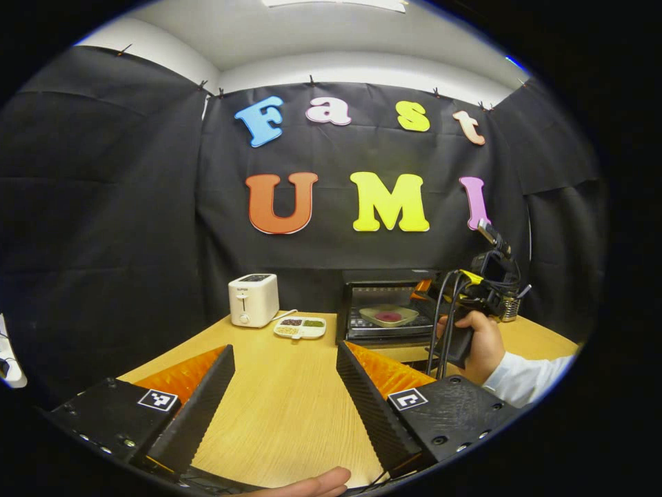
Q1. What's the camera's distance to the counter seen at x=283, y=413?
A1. It's 0.247 m away.

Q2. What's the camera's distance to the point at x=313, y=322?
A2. It's 0.657 m away.

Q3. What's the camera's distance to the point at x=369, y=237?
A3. It's 0.872 m away.

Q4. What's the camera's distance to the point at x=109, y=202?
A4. It's 0.420 m away.

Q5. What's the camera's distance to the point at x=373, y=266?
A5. It's 0.870 m away.

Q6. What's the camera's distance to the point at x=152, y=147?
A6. It's 0.536 m away.

